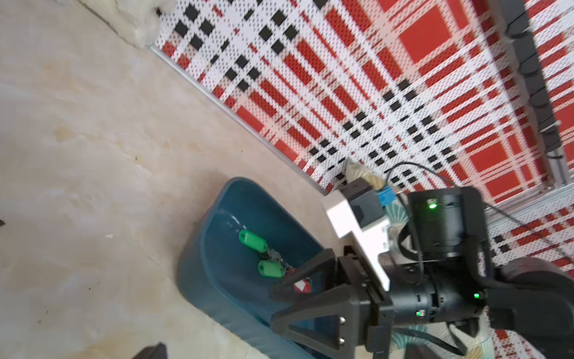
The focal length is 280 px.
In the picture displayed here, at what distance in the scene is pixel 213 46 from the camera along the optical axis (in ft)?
1.766

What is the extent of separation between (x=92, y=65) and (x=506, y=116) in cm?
78.2

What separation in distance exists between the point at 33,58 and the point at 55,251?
208mm

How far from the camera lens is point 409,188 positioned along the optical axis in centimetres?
78.5

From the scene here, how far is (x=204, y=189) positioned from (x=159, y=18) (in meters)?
0.309

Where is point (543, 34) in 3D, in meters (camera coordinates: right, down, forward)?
(0.457, -0.239, 0.520)

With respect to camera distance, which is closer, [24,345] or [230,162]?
[24,345]

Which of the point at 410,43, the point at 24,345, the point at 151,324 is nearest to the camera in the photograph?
the point at 24,345

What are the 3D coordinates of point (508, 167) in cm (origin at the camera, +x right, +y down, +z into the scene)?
(57.2, -2.7, 72.9)

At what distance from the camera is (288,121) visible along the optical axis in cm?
64.9

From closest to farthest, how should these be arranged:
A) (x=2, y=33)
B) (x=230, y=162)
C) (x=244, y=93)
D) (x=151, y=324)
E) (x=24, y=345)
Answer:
1. (x=24, y=345)
2. (x=151, y=324)
3. (x=2, y=33)
4. (x=230, y=162)
5. (x=244, y=93)

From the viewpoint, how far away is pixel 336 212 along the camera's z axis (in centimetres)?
23.4

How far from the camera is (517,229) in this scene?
776 millimetres

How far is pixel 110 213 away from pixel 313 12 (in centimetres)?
43.7

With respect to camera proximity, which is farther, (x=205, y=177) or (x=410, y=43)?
(x=410, y=43)

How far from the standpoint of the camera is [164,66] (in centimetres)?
47.2

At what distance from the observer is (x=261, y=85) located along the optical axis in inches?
23.24

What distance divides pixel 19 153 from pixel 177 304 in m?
0.192

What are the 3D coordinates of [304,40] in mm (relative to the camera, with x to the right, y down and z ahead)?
(32, -237, 532)

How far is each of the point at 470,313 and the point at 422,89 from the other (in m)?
0.464

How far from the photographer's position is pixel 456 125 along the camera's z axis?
0.653 metres

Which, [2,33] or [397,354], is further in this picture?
[397,354]

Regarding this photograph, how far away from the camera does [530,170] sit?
73.5 centimetres
